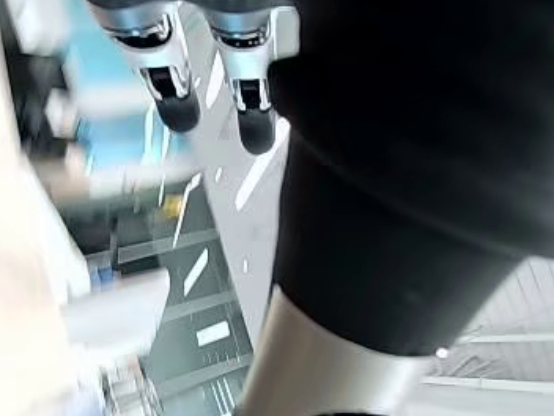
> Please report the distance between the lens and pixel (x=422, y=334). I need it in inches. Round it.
3 inches
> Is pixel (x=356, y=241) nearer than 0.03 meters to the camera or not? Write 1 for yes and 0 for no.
0
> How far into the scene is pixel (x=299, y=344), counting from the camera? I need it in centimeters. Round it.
7 centimeters
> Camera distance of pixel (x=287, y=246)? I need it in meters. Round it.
0.07 meters
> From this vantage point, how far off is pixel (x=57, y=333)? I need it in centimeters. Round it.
70 centimeters
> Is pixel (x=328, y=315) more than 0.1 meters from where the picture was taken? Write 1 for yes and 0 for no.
0
